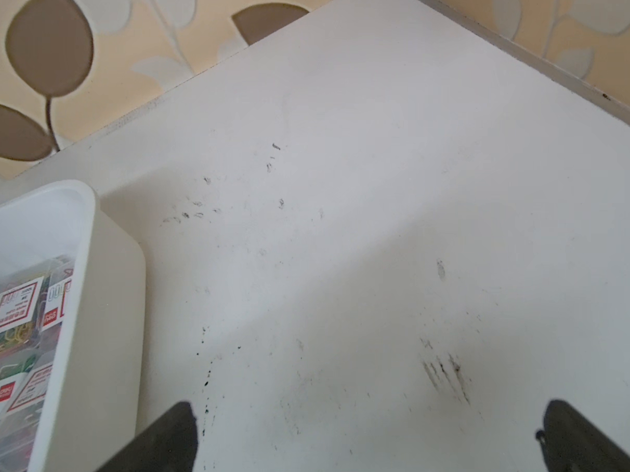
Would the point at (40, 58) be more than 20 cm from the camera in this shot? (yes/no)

Yes

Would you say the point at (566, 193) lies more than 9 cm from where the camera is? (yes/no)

Yes

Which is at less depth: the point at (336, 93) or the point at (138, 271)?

The point at (138, 271)

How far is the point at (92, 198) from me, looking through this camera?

About 26.5 cm

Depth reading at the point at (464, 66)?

About 31.1 cm

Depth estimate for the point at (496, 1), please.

About 37.6 cm

